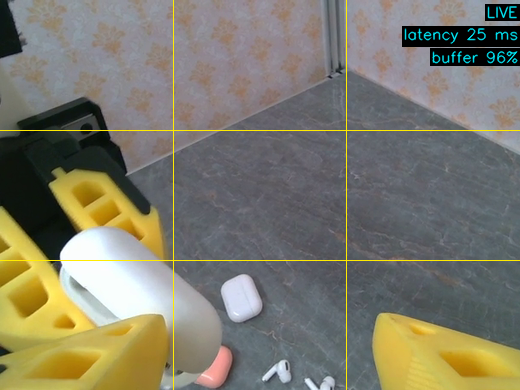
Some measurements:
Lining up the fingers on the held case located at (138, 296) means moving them 39 mm left and 4 mm up.
